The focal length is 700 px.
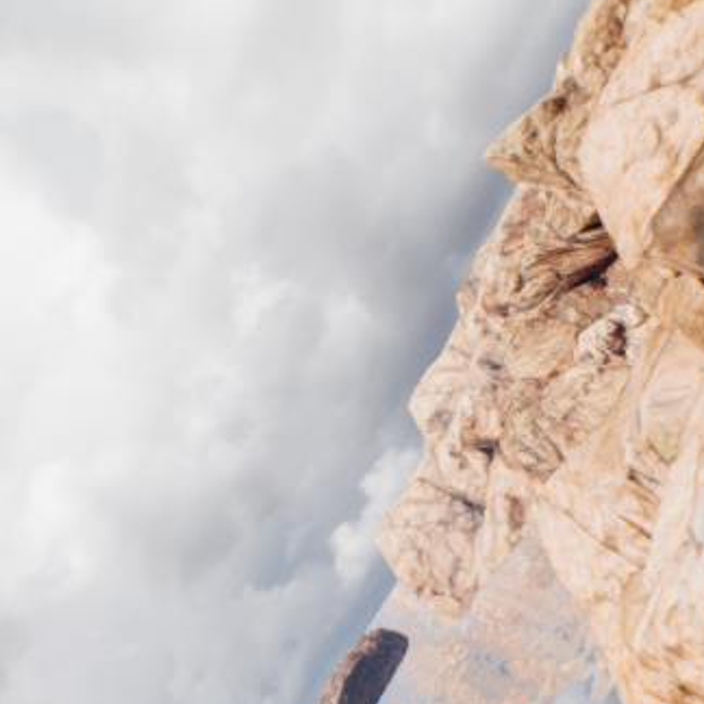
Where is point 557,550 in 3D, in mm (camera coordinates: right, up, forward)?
(12087, -12193, 42094)

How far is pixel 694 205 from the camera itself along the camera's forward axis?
23747mm

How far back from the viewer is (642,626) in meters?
16.1

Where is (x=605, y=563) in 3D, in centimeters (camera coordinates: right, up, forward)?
(1362, -1184, 3860)

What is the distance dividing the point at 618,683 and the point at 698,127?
2989 centimetres

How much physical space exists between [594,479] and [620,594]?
919 cm

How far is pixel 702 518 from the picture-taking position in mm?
14616

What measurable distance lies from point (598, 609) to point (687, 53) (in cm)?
2860

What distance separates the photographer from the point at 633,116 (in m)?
35.2

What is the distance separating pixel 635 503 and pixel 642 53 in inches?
825

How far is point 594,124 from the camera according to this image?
38.0 m

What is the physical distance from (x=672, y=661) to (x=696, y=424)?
37.7ft

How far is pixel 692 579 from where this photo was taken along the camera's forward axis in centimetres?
1454

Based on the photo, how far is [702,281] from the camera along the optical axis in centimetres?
2604

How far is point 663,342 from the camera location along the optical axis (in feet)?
96.8

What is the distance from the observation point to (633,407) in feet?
107

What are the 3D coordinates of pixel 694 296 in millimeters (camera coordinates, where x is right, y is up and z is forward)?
(11876, 1693, 26256)

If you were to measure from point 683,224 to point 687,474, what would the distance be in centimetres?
823
